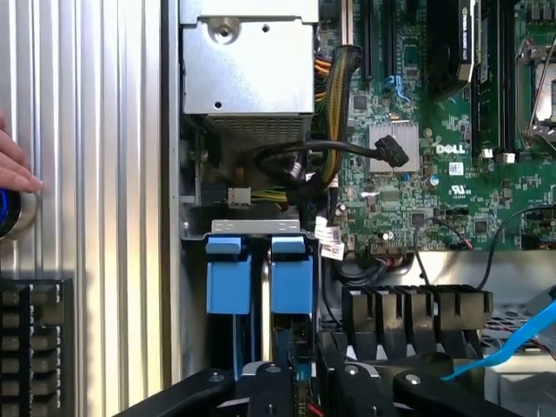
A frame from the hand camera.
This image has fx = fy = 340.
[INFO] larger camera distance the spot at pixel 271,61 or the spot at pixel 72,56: the spot at pixel 72,56
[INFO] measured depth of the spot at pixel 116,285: 0.333 metres
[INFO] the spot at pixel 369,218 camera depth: 0.312 metres
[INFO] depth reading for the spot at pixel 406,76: 0.312 metres
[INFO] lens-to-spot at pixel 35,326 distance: 0.302 metres
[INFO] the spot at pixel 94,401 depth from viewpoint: 0.332 metres
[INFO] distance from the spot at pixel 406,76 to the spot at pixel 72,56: 0.322 metres
